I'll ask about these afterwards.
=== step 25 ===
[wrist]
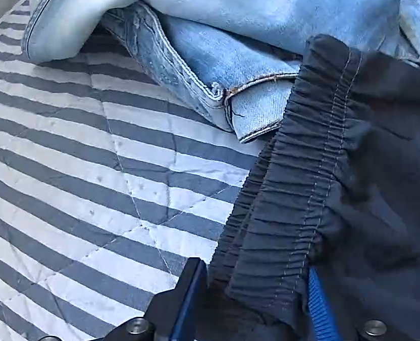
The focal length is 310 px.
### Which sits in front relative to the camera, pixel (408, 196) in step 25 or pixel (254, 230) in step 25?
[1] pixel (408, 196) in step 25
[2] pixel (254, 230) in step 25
2

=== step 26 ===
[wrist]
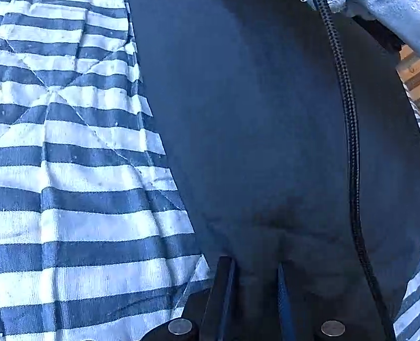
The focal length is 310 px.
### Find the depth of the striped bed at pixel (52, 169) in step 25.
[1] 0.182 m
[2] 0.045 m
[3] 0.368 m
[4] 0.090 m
1

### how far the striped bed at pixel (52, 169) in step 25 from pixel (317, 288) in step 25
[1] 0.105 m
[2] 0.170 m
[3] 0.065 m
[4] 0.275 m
2

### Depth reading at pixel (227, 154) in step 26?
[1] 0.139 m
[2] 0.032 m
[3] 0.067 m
1

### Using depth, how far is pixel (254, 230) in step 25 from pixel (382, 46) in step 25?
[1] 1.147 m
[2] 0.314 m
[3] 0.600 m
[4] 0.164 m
4

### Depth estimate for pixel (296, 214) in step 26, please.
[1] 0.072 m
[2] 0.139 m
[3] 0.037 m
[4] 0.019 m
2

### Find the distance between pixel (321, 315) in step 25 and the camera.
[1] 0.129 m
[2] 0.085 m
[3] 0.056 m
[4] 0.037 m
2

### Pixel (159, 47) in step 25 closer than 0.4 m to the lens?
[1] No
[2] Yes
2

